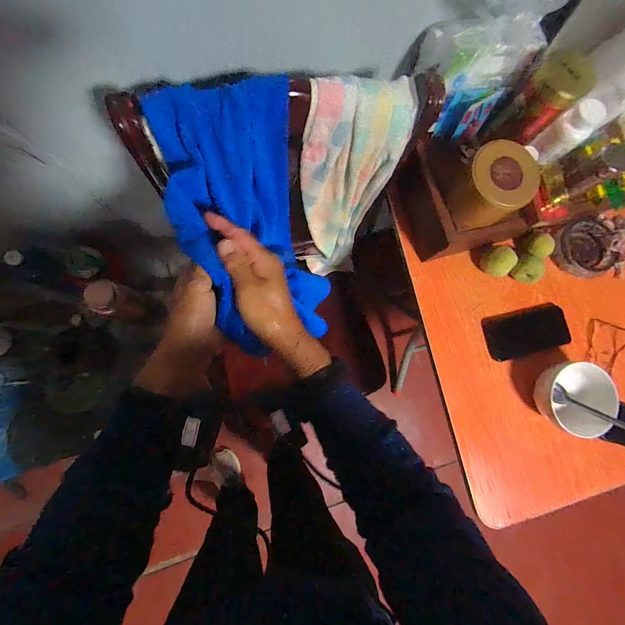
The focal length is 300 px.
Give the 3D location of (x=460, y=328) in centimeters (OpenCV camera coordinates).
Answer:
(27.7, 3.1, 57.1)

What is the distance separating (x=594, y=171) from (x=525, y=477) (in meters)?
0.52

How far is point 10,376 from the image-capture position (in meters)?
0.78

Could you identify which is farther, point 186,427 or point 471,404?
point 471,404

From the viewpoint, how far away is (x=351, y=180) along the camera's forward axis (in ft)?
1.62

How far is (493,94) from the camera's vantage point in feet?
1.45

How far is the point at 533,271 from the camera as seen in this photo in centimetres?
55.0

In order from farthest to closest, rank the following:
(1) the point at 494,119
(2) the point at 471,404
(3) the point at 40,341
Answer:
(3) the point at 40,341
(2) the point at 471,404
(1) the point at 494,119

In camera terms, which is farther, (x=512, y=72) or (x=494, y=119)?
(x=494, y=119)

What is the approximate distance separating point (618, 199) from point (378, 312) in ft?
2.57

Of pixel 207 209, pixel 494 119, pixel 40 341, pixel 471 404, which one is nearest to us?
pixel 207 209

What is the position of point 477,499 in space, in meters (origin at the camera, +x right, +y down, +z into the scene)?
(0.293, 0.331, 0.540)

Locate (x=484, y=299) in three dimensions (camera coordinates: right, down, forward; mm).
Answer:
(323, -24, 574)

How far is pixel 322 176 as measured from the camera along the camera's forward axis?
1.558ft

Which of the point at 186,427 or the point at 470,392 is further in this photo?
the point at 470,392

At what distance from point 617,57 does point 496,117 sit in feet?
0.49

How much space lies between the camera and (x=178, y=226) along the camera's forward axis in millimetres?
322

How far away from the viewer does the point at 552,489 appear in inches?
21.72

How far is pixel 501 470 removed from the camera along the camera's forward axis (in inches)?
21.63

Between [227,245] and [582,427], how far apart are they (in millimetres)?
670

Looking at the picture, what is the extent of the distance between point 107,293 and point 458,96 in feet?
2.37

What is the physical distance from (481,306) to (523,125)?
291 mm

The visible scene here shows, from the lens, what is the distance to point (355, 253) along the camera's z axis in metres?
1.21
